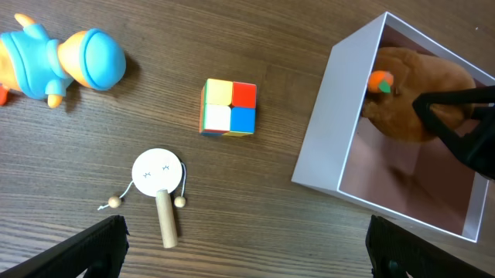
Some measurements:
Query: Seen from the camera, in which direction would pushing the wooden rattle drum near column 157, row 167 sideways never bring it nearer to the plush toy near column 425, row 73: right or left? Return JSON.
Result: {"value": "left"}
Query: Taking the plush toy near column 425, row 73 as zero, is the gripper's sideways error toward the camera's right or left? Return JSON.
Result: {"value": "left"}
